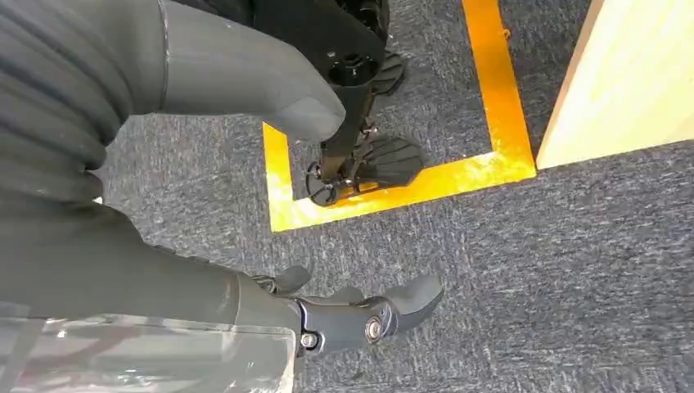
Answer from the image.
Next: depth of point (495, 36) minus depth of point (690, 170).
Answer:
14.5 centimeters, approximately.
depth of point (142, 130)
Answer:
It's roughly 103.7 centimeters from the lens.
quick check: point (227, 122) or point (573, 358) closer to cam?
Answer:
The closer one is point (573, 358).
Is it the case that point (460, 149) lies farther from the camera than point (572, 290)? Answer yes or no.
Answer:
Yes.
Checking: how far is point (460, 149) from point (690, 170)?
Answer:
35.0 centimeters or so.
